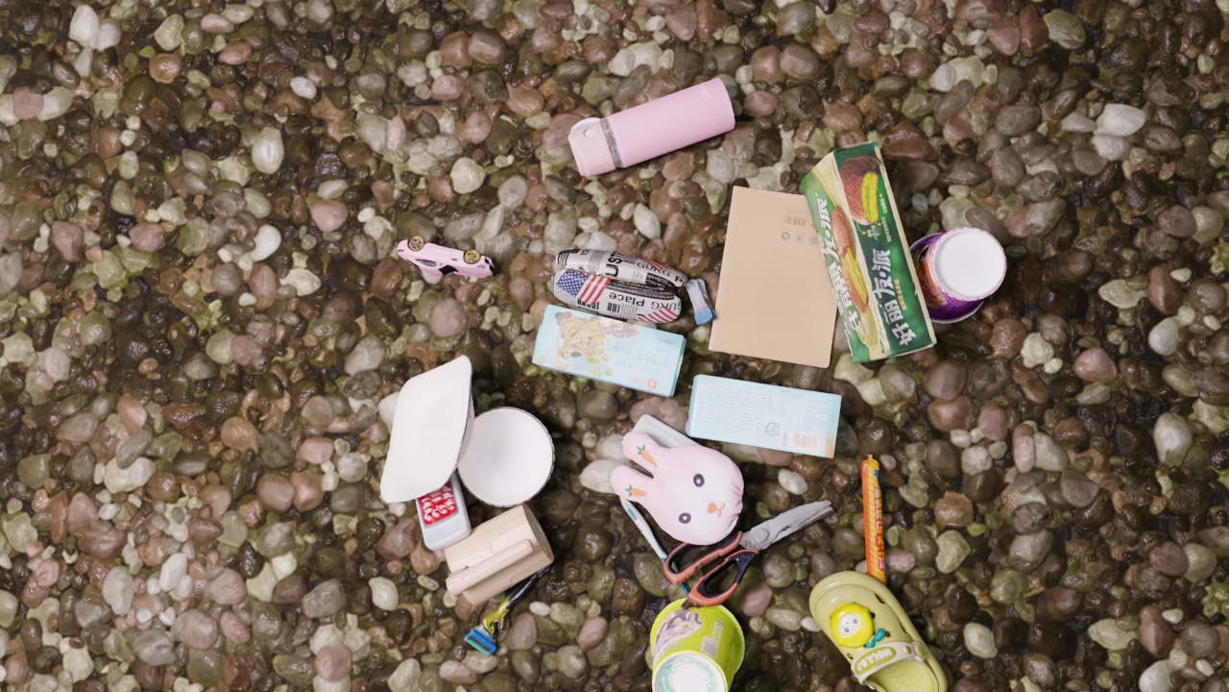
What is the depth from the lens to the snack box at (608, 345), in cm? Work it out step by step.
Opposite edges: (537, 332), (681, 366)
Physical size across the line of sight ≈ 17.9 cm
Size in pixels = √((681 - 537)² + (366 - 332)²) = 148 px
Focal length ≈ 880 px
Distance from the camera = focal length × physical size / size in pixels = 880 × 17.9 / 148 = 106.4 cm
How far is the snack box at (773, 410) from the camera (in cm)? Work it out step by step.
Opposite edges: (689, 405), (838, 427)
Physical size across the line of sight ≈ 17.9 cm
Size in pixels = √((838 - 689)² + (427 - 405)²) = 151 px
Distance from the camera = focal length × physical size / size in pixels = 880 × 17.9 / 151 = 104.3 cm
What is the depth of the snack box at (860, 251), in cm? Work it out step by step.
Opposite edges: (835, 151), (897, 356)
Physical size across the line of sight ≈ 24.7 cm
Size in pixels = √((897 - 835)² + (356 - 151)²) = 214 px
Distance from the camera = focal length × physical size / size in pixels = 880 × 24.7 / 214 = 101.6 cm
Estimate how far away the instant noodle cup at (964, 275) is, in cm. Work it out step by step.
Opposite edges: (935, 233), (961, 321)
Physical size across the line of sight ≈ 10.6 cm
Size in pixels = √((961 - 935)² + (321 - 233)²) = 92 px
Distance from the camera = focal length × physical size / size in pixels = 880 × 10.6 / 92 = 101.4 cm
